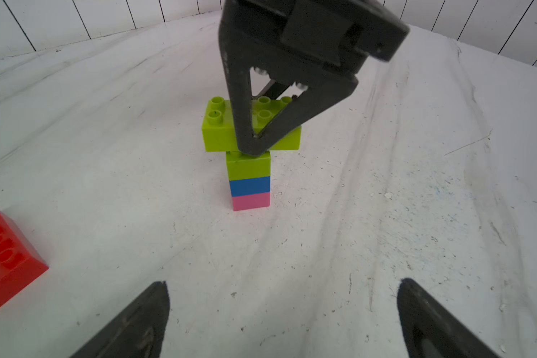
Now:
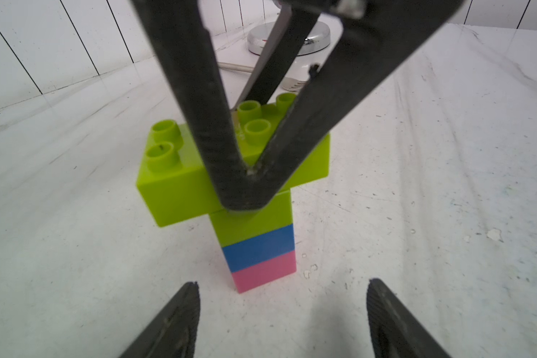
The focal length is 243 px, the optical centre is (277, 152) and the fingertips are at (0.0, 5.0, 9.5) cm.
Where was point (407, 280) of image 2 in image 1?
[329, 208]
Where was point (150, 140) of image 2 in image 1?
[209, 107]
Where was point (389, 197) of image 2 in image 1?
[336, 164]
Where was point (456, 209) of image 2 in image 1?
[374, 178]
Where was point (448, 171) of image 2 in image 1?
[380, 155]
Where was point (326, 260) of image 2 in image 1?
[288, 191]
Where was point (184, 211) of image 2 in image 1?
[218, 145]
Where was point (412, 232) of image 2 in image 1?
[342, 185]
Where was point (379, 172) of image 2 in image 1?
[336, 148]
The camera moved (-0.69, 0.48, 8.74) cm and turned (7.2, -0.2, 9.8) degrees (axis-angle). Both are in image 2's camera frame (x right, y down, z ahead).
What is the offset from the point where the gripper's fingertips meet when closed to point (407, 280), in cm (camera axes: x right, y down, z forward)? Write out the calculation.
In image 1: (329, 208)
Lens distortion: small
With the camera's turn undone = (329, 208) rotated by (-7.2, 0.2, -9.8) degrees = (344, 231)
Shift in x = 344 - 407 = -63 px
Pixels from centre = 344 - 277 = 67 px
Depth = (focal length × move right - pixels from centre × move ahead) / shift = (243 × (-0.69) - 67 × 8.74) / (-63) = (-167.67 - 585.58) / (-63) = -753.25 / (-63) = 12.0 cm
Right of the camera ≈ 6.4 cm
Down from the camera ≈ 5.9 cm
Offset = (right, down, depth) - fingertips = (6.4, 5.9, 12.0) - (0.0, 5.0, 9.5) = (6.4, 0.9, 2.5) cm
Between the fingers? no
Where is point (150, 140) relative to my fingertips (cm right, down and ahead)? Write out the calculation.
In image 1: (209, 107)
Lens distortion: small
With the camera's turn undone = (209, 107) rotated by (-7.2, 0.2, -9.8) degrees = (207, 150)
Shift in x = 207 - 150 = 57 px
Pixels from centre = 207 - 277 = -70 px
Depth = (focal length × move right - pixels from centre × move ahead) / shift = (243 × (-0.69) - (-70) × 8.74) / 57 = (-167.67 - (-611.8)) / 57 = 444.13 / 57 = 7.8 cm
Right of the camera = (x - centre x) × depth / focal length = (150 - 277) × 7.8 / 243 = -4.1 cm
Down from the camera = (y - centre y) × depth / focal length = (140 - 152) × 7.8 / 243 = -0.4 cm
Offset = (right, down, depth) - fingertips = (-4.1, -0.4, 7.8) - (0.0, 5.0, 9.5) = (-4.1, -5.4, -1.7) cm
Between the fingers? no
